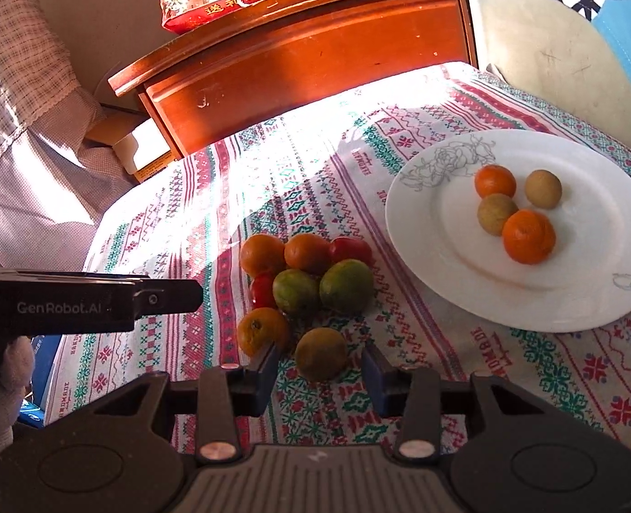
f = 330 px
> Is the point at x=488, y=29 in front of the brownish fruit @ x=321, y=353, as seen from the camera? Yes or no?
no
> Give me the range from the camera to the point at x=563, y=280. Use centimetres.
15.1 centimetres
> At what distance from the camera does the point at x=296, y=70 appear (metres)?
0.374 metres
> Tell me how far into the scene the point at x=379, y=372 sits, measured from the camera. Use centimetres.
9.6 centimetres
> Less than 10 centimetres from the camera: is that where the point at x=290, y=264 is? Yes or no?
no
